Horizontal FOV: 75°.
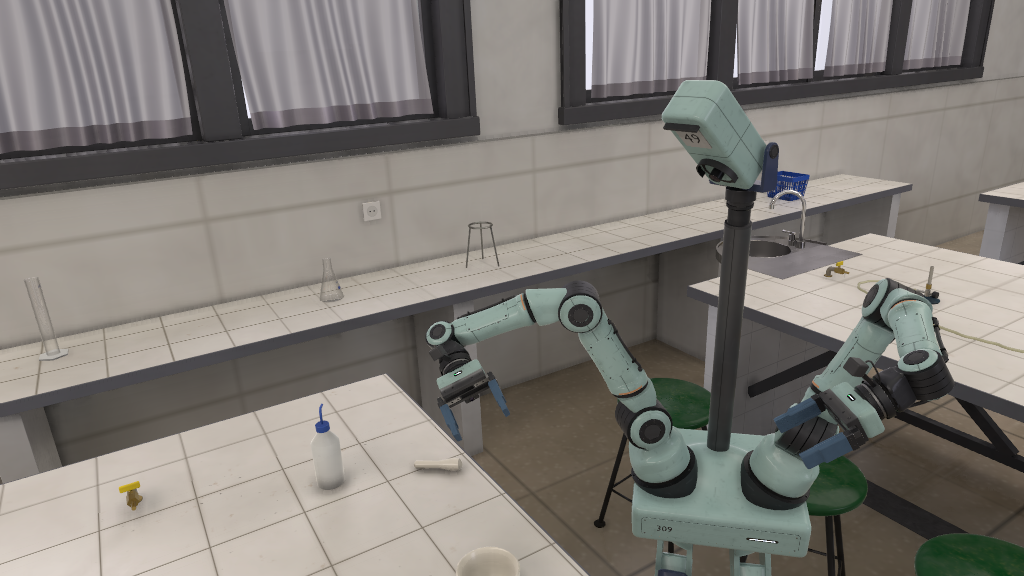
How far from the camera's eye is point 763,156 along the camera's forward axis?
1.221 m

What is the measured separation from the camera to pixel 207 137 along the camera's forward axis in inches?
103.13

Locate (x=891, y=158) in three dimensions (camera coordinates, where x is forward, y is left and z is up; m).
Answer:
(5.201, -2.960, 1.010)

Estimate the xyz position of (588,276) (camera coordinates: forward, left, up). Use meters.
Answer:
(3.880, -0.445, 0.067)

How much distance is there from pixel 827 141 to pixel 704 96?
413.5 cm

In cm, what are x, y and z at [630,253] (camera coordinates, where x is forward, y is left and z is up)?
(329.1, -58.5, 17.0)

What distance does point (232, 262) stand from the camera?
2813mm

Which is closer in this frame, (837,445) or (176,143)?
(837,445)

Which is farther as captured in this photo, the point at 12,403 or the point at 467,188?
the point at 467,188

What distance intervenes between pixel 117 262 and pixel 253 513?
61.28 inches

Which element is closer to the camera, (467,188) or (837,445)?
(837,445)

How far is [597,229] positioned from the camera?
3.714 meters

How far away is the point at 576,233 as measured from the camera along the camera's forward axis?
11.985ft

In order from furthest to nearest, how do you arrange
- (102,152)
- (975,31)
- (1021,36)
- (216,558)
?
(1021,36) → (975,31) → (102,152) → (216,558)

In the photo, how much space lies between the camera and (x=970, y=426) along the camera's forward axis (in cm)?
321.9

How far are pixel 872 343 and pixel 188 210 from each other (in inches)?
96.70

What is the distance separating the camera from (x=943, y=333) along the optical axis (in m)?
2.256

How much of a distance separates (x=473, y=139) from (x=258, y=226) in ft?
3.580

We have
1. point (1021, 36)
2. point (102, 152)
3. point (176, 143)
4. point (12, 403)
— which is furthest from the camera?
point (1021, 36)

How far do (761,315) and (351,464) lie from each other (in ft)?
5.268

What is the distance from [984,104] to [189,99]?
20.410ft

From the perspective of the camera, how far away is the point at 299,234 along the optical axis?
293.0 cm

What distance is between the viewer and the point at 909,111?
515.9 cm
